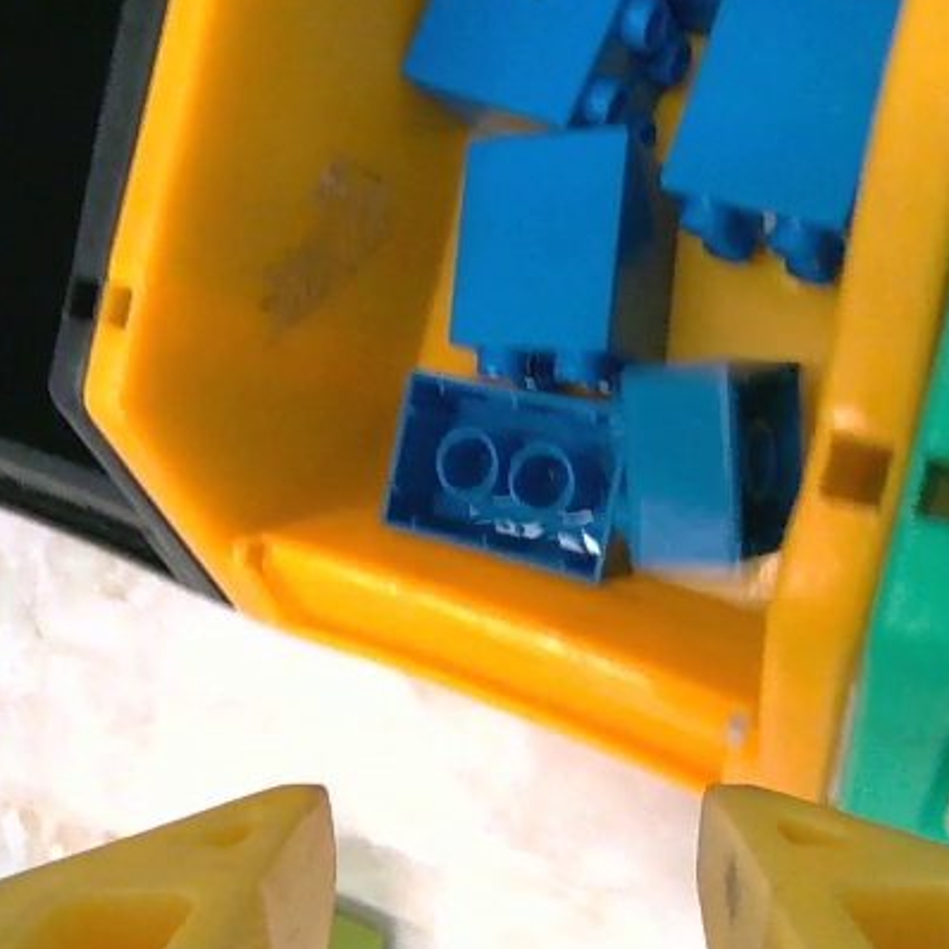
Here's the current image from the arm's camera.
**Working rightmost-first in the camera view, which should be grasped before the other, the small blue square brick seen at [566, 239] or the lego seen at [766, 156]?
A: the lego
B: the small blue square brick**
A

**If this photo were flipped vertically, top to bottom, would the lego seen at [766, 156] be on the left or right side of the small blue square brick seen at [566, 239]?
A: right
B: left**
A

